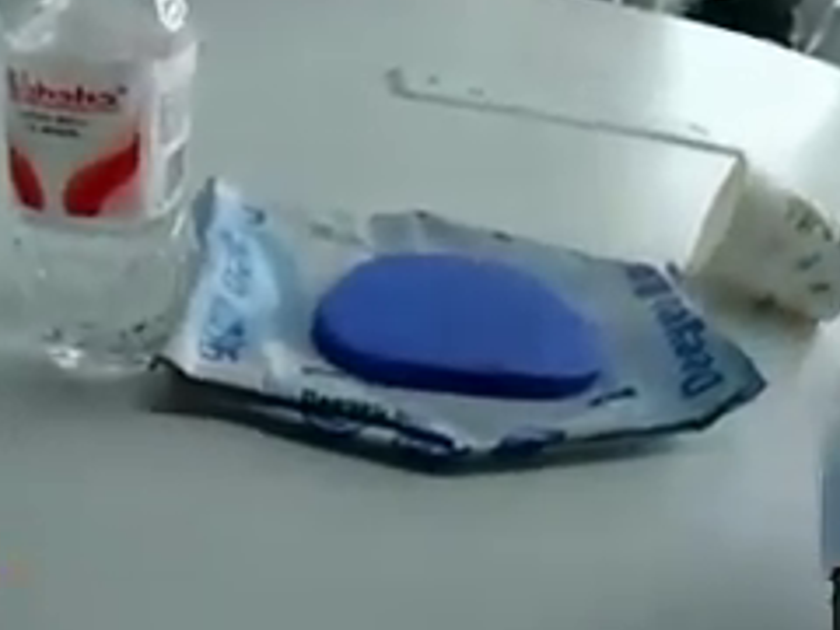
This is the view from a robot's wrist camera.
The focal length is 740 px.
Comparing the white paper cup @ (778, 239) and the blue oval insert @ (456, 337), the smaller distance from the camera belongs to the blue oval insert.
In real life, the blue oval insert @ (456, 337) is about 112 mm long.
